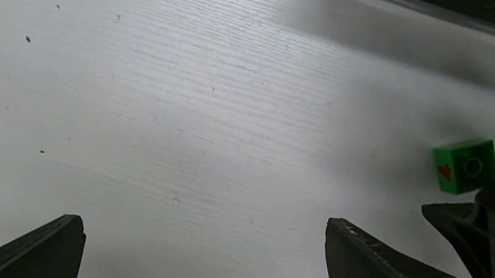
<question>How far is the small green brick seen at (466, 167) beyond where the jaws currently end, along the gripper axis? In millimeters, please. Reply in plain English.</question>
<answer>Only counting the approach direction, the small green brick seen at (466, 167) is forward of the fingertip plane by 115 millimeters.</answer>
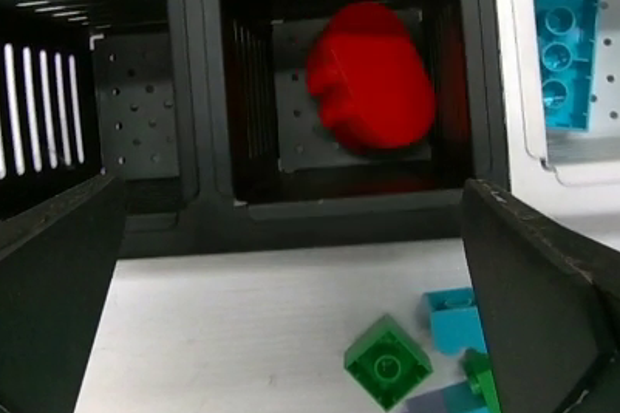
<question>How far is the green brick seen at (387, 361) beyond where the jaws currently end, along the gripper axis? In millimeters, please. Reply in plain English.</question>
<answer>Only counting the approach direction, the green brick seen at (387, 361) is forward of the fingertip plane by 19 millimeters.</answer>
